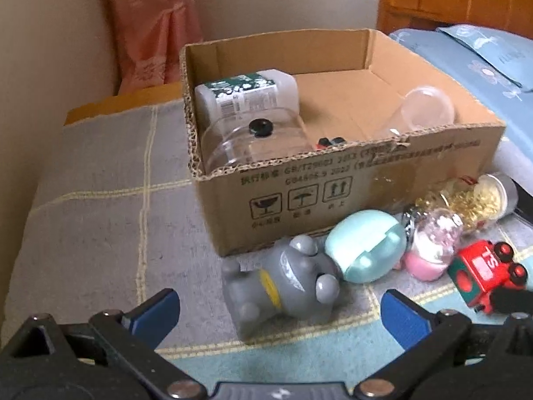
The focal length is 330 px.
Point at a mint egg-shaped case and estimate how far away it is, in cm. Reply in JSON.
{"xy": [363, 245], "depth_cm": 20.9}
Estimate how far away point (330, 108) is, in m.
0.342
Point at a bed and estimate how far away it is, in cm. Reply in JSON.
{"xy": [108, 192], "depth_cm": 26.8}
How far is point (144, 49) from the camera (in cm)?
75.4
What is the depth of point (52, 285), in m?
0.203
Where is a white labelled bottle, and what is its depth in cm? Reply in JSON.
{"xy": [247, 93], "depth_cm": 26.5}
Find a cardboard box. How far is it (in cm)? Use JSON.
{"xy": [328, 179], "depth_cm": 20.3}
